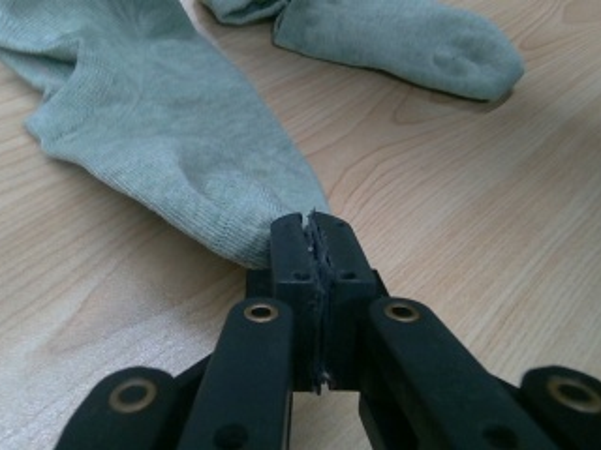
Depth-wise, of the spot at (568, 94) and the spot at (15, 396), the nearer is the spot at (15, 396).
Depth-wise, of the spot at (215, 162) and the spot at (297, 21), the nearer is the spot at (215, 162).
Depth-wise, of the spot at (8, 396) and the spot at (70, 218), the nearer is the spot at (8, 396).
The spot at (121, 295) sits 4.5 inches from the camera.
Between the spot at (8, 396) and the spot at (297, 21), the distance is 7.2 inches.
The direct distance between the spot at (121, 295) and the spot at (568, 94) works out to 9.3 inches.
